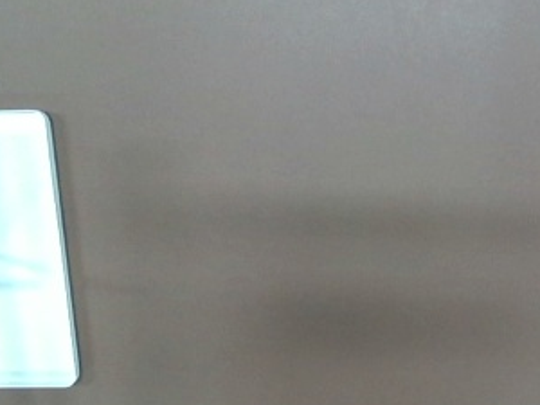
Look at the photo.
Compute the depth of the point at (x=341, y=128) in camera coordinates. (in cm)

55.9

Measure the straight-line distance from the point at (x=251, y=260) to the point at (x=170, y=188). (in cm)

8.9

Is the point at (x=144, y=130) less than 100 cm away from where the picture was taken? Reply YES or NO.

YES

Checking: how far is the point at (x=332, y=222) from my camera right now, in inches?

22.7

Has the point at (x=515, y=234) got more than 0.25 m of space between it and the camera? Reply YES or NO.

YES

